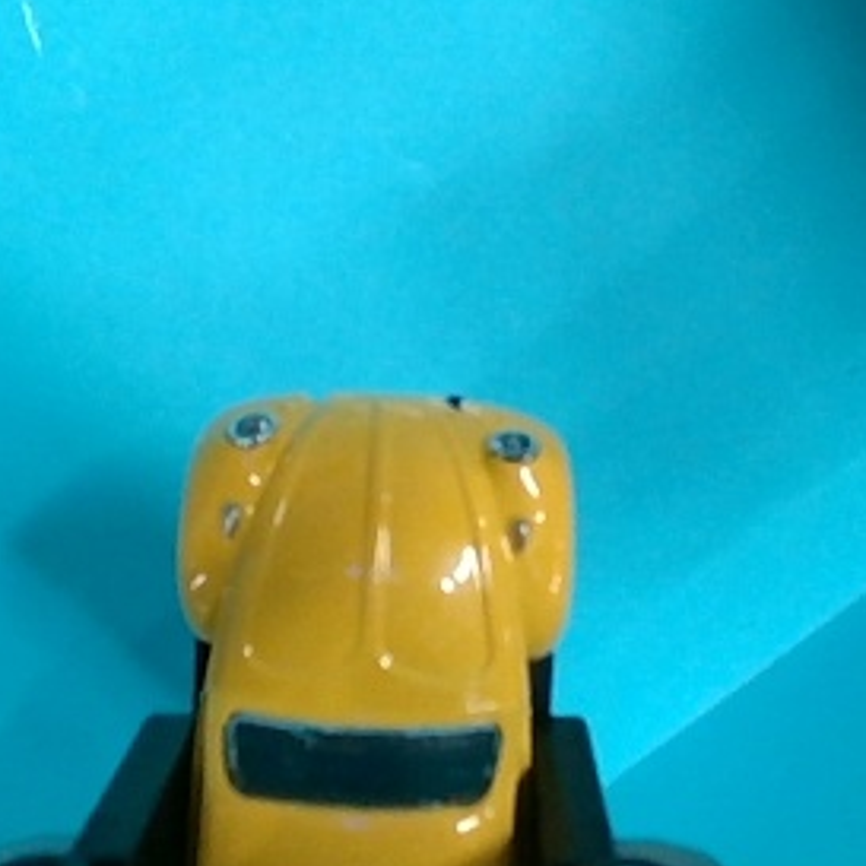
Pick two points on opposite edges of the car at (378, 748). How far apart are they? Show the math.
True size ≈ 3.8 cm
Edge pixels: (196, 744), (529, 752)
Size in pixels = sqrt((529 - 196)^2 + (752 - 744)^2) = 333 px
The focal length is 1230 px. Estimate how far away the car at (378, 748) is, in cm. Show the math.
Depth = focal length * true size / size in pixels = 1230 * 3.8 / 333 = 14.0 cm
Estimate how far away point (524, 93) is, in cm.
24.5
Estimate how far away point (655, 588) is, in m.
0.295
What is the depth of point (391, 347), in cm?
25.8
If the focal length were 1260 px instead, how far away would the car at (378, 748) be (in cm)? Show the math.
Depth = focal length * true size / size in pixels = 1260 * 3.8 / 333 = 14.4 cm
